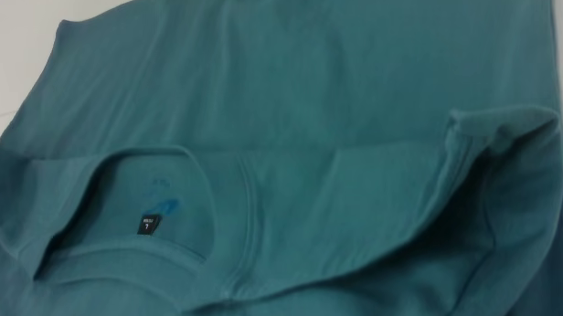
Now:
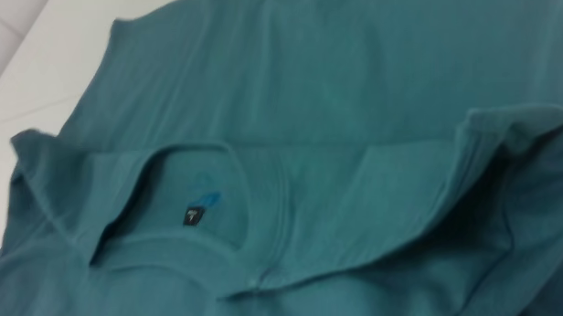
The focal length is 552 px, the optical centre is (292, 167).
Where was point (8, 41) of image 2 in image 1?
out of view
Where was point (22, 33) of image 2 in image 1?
out of view
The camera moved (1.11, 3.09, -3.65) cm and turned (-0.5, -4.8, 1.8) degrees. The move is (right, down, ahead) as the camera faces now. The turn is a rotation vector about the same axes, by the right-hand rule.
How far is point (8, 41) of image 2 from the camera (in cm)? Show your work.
Match in image 1: out of view, so can't triangulate
Depth by eye ≈ 93.1 cm
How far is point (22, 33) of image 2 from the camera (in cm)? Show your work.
Match in image 1: out of view, so can't triangulate
Depth by eye ≈ 94.9 cm
